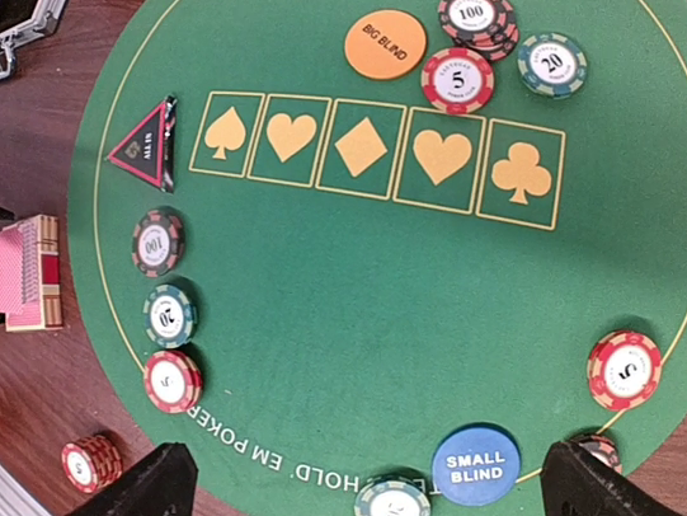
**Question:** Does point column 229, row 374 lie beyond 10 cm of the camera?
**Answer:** yes

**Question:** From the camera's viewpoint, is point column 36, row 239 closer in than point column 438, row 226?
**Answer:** no

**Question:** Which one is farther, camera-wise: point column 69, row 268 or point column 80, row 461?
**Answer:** point column 69, row 268

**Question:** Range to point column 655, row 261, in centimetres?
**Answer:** 19.1

